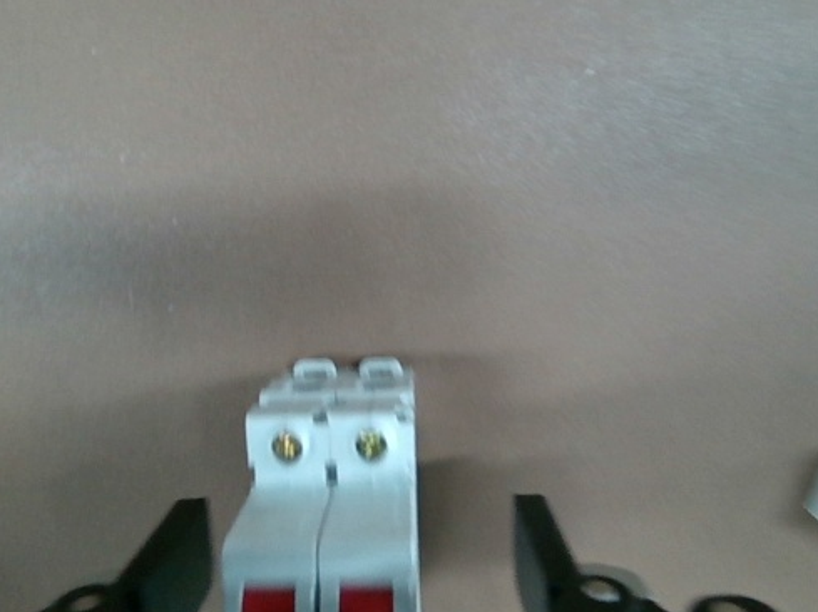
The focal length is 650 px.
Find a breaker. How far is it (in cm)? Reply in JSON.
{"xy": [320, 552], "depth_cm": 11.7}
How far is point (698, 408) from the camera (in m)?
0.175
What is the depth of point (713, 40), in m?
0.162
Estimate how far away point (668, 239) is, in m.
0.169
